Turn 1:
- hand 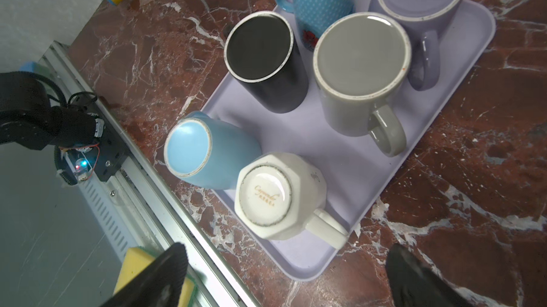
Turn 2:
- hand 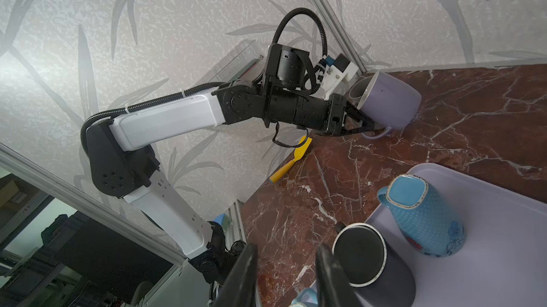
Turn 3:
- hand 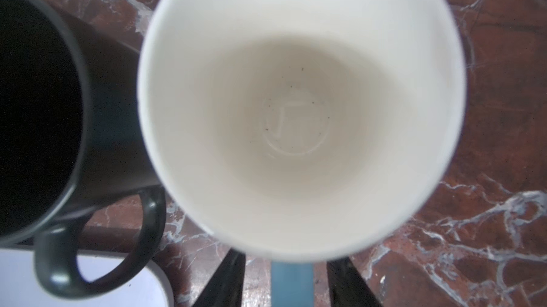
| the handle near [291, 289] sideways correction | 0.4cm right |
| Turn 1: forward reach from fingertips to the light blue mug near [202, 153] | 11.2cm |
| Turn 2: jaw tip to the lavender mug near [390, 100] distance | 34.7cm |
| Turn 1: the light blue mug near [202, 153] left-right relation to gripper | Left |
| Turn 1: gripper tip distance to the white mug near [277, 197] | 7.1cm |
